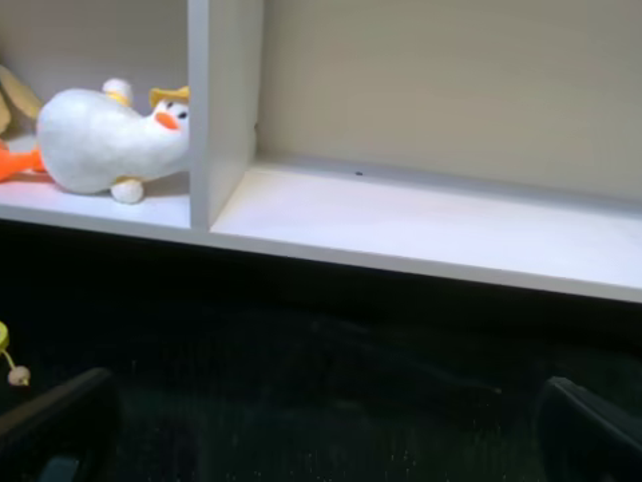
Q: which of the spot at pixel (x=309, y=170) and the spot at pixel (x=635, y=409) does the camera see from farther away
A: spot at pixel (x=309, y=170)
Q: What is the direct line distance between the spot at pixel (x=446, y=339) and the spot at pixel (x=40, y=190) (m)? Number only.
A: 0.342
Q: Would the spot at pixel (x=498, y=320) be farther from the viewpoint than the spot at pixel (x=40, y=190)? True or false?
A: True
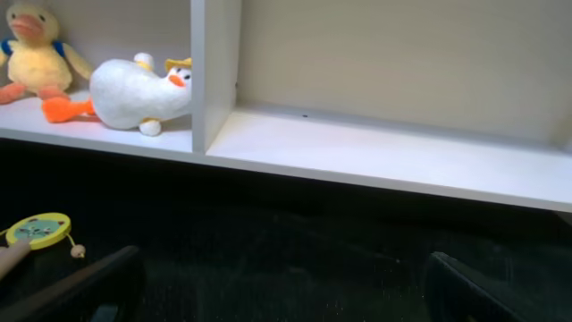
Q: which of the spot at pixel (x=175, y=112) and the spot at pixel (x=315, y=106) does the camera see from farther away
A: spot at pixel (x=315, y=106)
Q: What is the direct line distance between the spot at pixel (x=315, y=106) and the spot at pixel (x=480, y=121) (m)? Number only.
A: 0.278
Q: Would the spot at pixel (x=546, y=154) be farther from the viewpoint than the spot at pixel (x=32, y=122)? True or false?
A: True
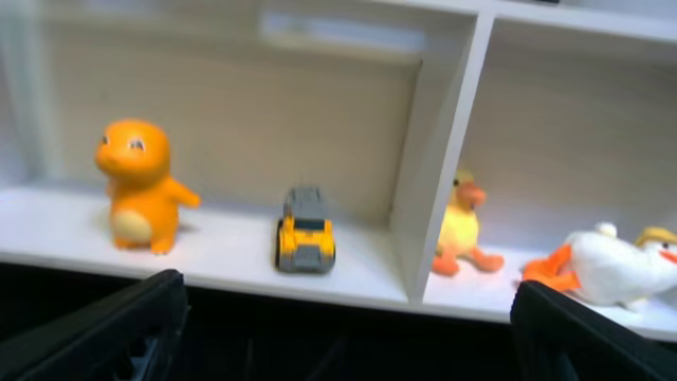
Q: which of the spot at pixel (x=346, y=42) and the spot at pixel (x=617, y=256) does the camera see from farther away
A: spot at pixel (x=346, y=42)
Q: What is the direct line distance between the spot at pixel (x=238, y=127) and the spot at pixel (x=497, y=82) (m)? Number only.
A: 0.331
